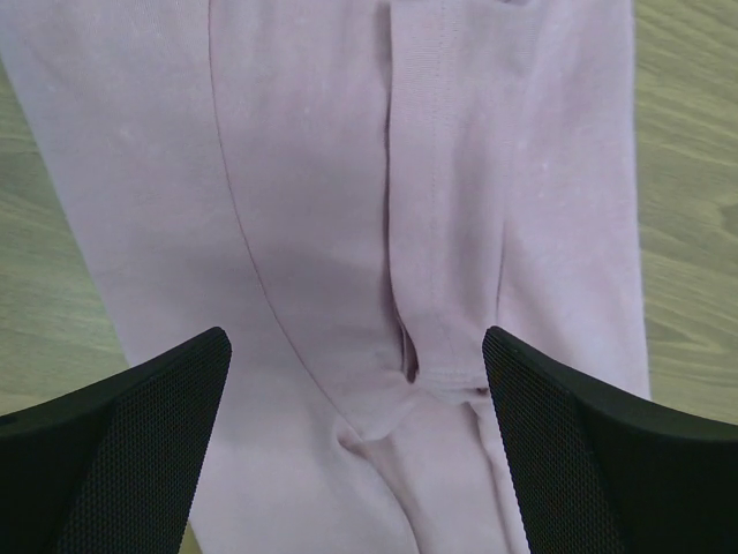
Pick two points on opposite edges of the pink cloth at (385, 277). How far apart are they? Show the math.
Physical size ≈ 25.4 cm
Edges: (92, 277), (639, 277)
Apparent size = 639 − 92 = 547 px
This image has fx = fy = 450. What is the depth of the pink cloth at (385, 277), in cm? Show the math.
Depth = focal length × physical size / apparent size = 450 × 25.4 / 547 = 20.9 cm
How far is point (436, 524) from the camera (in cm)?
24.7
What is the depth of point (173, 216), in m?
0.180
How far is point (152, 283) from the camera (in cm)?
18.5
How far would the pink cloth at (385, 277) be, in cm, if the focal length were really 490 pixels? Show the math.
Depth = focal length × physical size / apparent size = 490 × 25.4 / 547 = 22.8 cm
